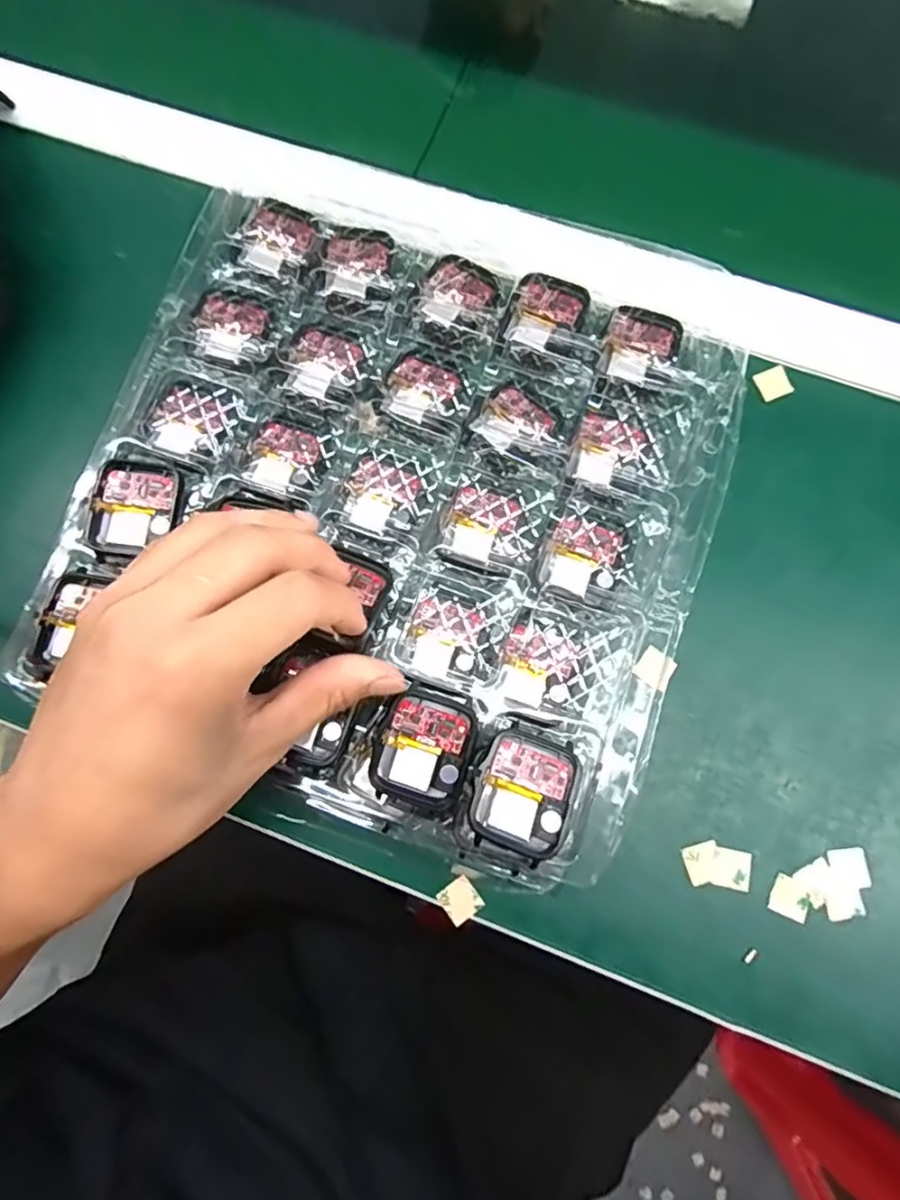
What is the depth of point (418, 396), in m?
0.27
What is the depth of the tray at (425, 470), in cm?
26.6
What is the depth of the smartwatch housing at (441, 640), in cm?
25.1
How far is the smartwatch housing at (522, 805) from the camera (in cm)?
22.5
